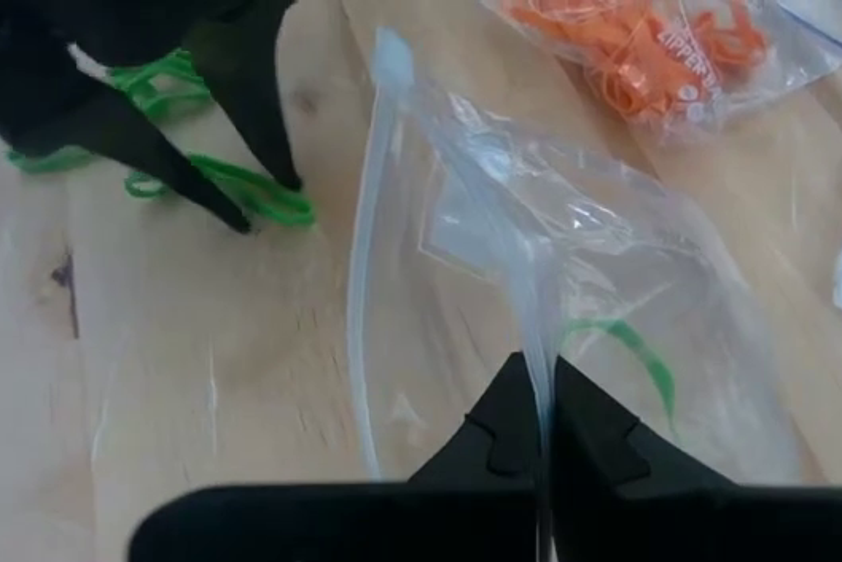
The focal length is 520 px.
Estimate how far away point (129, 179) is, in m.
0.209
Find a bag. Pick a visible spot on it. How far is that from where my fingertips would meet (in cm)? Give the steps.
Where the fingertips would meet: pixel (544, 372), depth ≈ 10.9 cm
Bag: pixel (505, 268), depth ≈ 20.3 cm
Ahead = object depth − fingertip depth = 20.3 − 10.9 = 9.4 cm
Right of the fingertips ≈ -0.6 cm
Down from the fingertips ≈ -2.5 cm
Straight-line distance = √(ahead² + right² + down²) = √(9.4² + (-0.6)² + (-2.5)²) = 9.7 cm
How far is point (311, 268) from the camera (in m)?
0.200
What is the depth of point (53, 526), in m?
0.160
